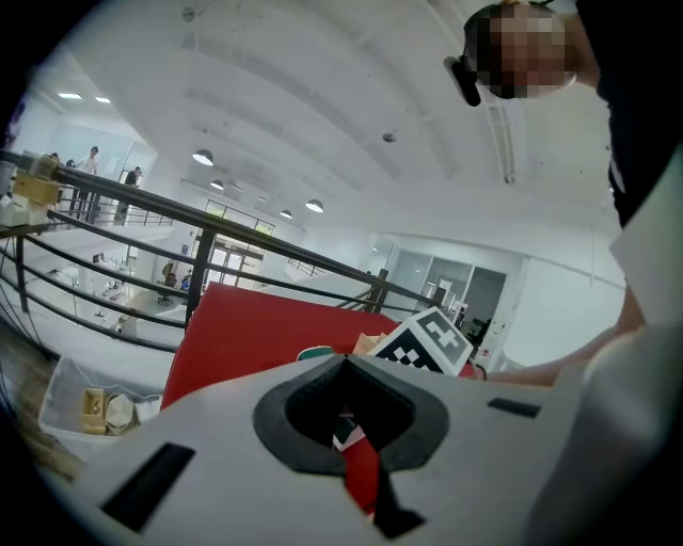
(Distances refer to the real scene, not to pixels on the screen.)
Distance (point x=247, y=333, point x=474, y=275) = 17.0 feet
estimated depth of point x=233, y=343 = 1.1 feet
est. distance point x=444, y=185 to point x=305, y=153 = 11.6 feet
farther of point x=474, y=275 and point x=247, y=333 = point x=474, y=275
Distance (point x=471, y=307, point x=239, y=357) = 16.9 feet
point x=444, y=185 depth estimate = 9.2 feet
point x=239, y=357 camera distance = 1.0 feet
